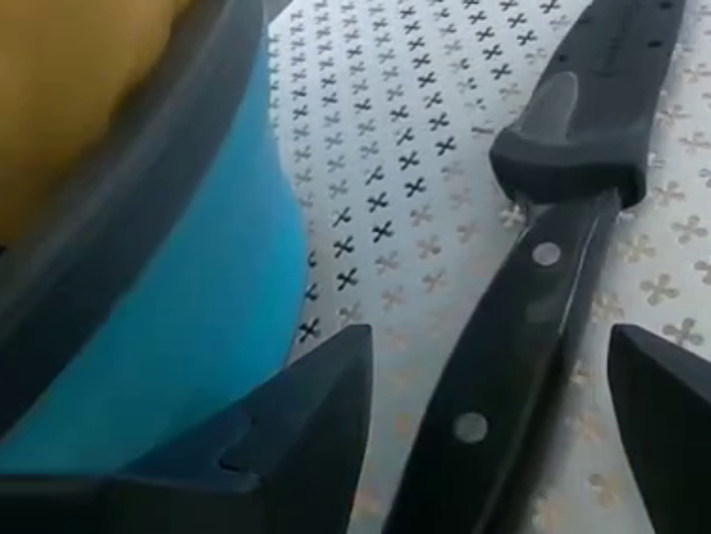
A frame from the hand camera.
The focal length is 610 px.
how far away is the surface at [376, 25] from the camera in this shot The camera is 20.7 cm from the surface at [376, 25].
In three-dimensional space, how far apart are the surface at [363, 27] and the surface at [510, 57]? Best guess: 6.5 cm.
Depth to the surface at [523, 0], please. The camera is 17.5 cm from the surface at [523, 0].
